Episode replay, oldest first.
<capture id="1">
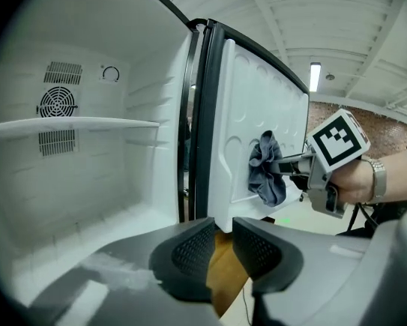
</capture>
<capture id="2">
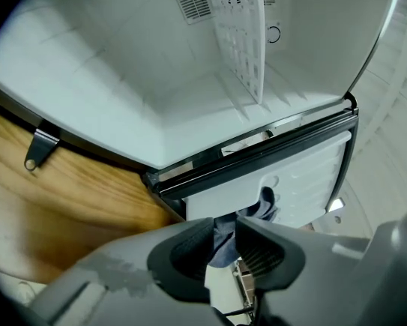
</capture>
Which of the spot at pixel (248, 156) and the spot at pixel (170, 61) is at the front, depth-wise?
the spot at pixel (248, 156)
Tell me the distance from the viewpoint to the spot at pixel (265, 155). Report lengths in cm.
approximately 15.7 cm
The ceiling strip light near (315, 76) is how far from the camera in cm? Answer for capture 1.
approximately 121.3 cm
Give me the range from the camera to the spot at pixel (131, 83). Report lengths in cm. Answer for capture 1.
approximately 24.7 cm
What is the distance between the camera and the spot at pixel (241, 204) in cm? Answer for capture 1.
approximately 26.1 cm
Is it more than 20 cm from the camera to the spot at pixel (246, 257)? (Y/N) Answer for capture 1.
N
